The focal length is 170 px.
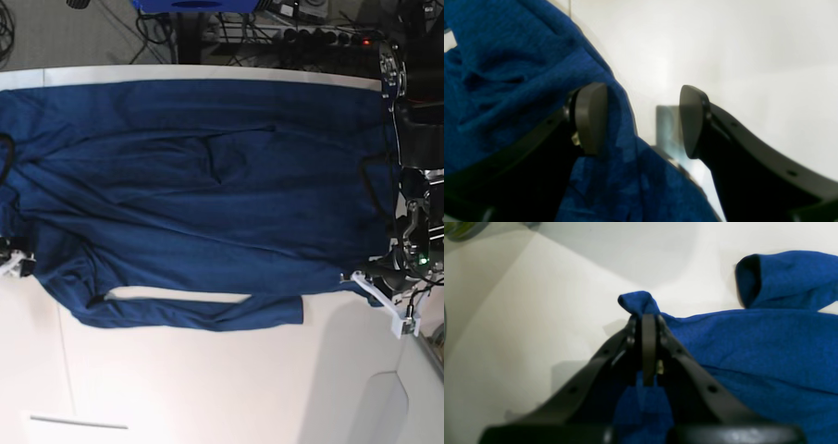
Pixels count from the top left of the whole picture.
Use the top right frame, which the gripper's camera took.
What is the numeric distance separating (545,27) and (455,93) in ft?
0.266

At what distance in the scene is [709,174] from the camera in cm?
12.2

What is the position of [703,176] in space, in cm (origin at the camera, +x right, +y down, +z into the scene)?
(4.5, 4.7, 12.3)

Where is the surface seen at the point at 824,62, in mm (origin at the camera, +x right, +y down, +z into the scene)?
(115, -30, 103)

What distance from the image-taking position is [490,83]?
12.0 cm

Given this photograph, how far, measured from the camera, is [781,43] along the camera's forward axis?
10.6 cm

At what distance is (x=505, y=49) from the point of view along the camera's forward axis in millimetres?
114

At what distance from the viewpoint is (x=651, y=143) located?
4.89 inches

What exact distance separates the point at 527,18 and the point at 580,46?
0.040 m

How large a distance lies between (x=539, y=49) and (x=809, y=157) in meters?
0.195

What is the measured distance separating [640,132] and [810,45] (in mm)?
122

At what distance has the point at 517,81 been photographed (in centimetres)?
12.0

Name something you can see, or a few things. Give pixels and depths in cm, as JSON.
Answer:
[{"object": "t-shirt", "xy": [506, 62], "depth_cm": 11.8}]

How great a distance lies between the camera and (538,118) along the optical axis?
12.3cm

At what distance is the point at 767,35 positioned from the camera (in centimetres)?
10.7
